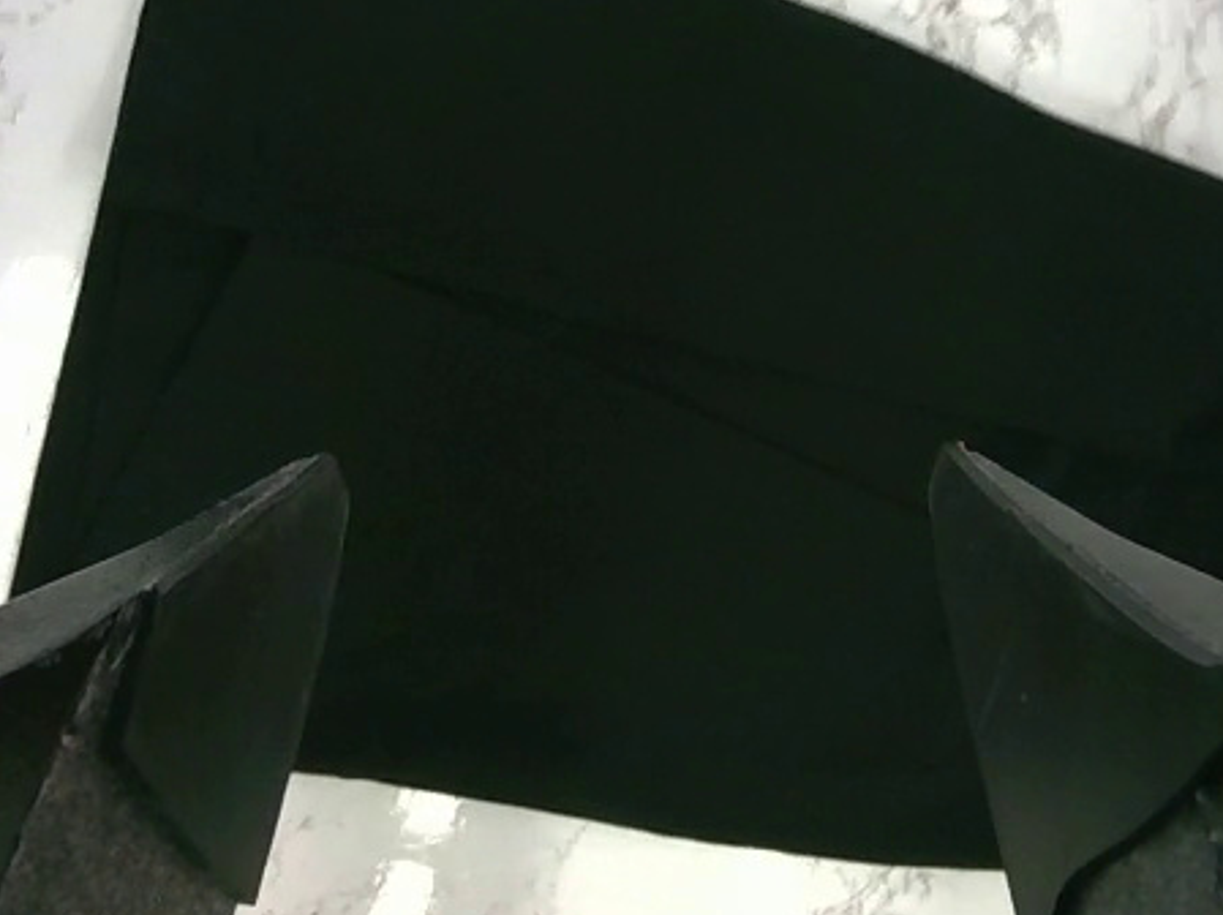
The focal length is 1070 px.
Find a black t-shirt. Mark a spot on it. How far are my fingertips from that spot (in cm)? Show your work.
Where the fingertips would meet: pixel (632, 481), depth ≈ 14.9 cm
Black t-shirt: pixel (712, 371), depth ≈ 34.7 cm
Ahead = object depth - fingertip depth = 34.7 - 14.9 = 19.8 cm
Right of the fingertips ≈ 2.4 cm
Down from the fingertips ≈ -1.1 cm
Straight-line distance = √(ahead² + right² + down²) = √(19.8² + 2.4² + (-1.1)²) = 20.0 cm
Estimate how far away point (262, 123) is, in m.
0.289
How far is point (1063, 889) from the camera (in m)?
0.103
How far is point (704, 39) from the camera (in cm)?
33.8
